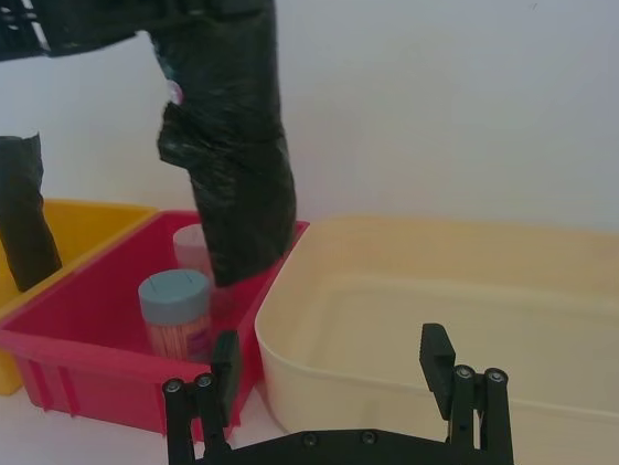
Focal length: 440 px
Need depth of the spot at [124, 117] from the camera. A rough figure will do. It's 21 inches away.
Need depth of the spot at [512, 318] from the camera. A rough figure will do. It's 17 inches away.
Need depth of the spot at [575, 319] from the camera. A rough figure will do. It's 17 inches away.
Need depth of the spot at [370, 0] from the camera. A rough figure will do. It's 17 inches away.
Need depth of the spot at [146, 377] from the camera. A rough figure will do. It's 10 inches away.
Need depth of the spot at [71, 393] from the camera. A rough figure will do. It's 12 inches away.
